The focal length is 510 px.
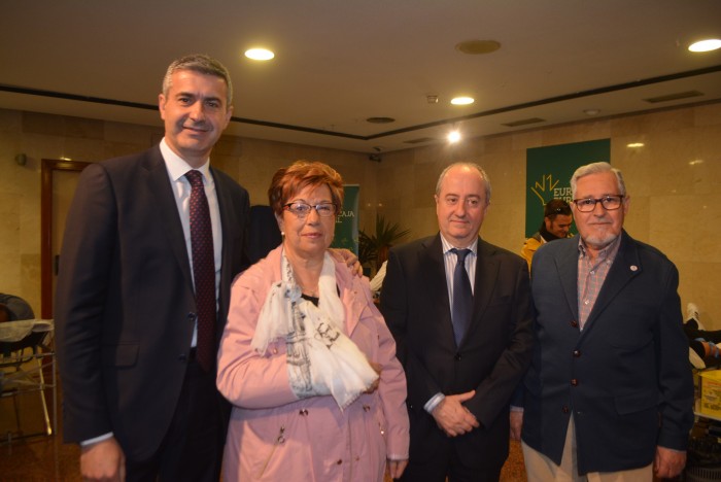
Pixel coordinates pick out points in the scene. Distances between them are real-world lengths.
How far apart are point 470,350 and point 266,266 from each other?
916mm

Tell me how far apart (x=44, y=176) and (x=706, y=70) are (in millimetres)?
8085

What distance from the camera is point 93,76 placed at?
206 inches

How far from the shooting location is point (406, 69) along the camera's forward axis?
4.93 metres

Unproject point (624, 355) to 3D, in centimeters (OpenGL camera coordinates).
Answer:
(103, -45, -198)

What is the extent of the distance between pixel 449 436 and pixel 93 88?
5.54m

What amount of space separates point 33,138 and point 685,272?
880 centimetres

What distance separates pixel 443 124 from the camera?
7.48 metres

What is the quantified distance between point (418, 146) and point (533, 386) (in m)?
7.90

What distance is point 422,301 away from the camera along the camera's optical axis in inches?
84.4

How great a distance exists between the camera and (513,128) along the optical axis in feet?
25.6

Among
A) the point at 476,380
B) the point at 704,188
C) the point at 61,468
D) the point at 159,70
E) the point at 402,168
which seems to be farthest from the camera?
the point at 402,168

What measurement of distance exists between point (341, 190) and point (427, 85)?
4.01 m

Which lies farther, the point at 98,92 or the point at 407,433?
the point at 98,92

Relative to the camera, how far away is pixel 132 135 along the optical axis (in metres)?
7.74

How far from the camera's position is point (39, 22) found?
3.80 metres

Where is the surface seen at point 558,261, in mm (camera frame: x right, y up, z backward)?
(849, -86, -2184)

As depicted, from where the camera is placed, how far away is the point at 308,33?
13.2 feet

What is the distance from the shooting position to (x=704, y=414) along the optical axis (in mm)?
3254

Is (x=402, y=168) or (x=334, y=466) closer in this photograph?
(x=334, y=466)

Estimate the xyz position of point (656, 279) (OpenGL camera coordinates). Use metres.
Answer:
(1.17, -0.15, -2.01)

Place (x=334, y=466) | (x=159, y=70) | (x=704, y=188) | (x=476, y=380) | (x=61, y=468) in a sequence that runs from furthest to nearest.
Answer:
1. (x=704, y=188)
2. (x=159, y=70)
3. (x=61, y=468)
4. (x=476, y=380)
5. (x=334, y=466)

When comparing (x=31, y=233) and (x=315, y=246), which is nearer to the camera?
(x=315, y=246)
